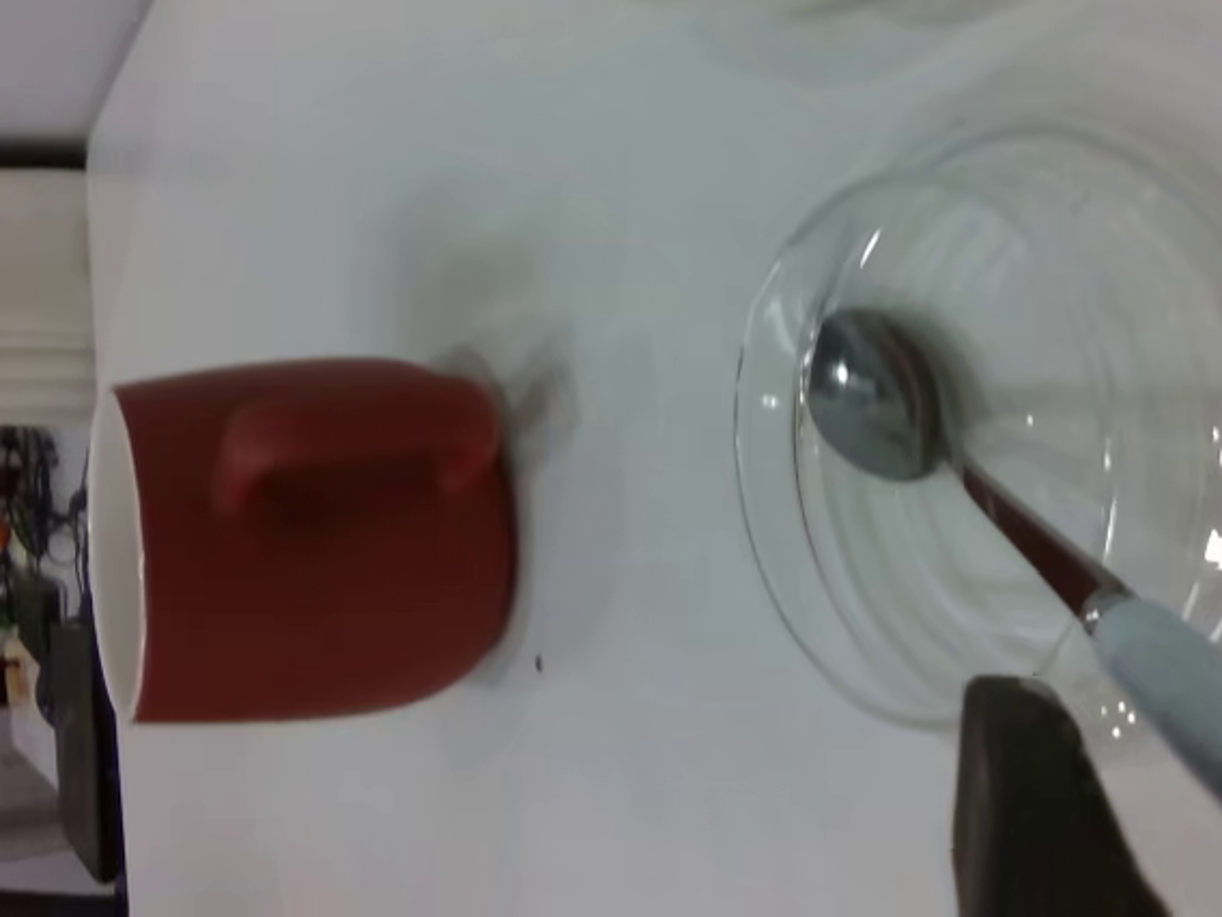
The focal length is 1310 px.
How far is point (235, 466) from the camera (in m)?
0.28
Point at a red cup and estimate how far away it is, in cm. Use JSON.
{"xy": [304, 519], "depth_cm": 29.6}
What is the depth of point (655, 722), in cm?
27.9
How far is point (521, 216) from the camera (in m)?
0.33
